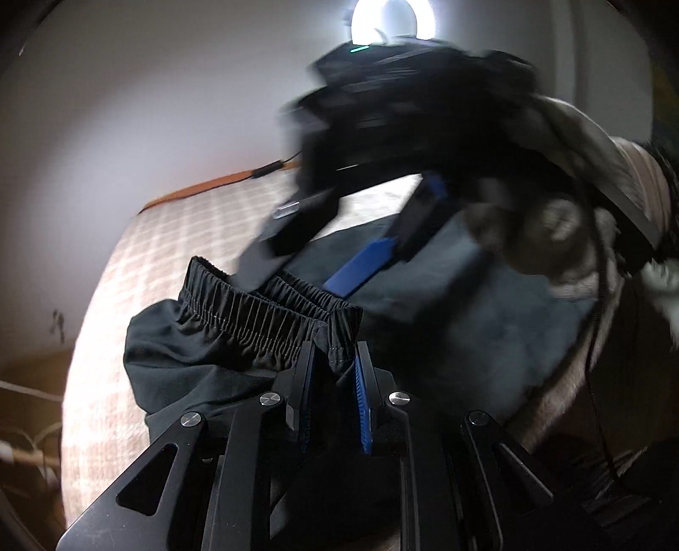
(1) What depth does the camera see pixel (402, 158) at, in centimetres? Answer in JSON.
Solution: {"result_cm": 8.7}
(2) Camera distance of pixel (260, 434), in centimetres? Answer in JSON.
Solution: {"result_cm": 6.2}
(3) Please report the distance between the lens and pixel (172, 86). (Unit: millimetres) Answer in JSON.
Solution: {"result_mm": 328}
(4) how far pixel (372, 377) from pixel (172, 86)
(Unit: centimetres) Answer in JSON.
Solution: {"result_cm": 58.6}
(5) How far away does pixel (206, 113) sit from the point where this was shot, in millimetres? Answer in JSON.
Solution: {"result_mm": 398}
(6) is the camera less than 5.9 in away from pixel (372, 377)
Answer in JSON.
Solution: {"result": true}
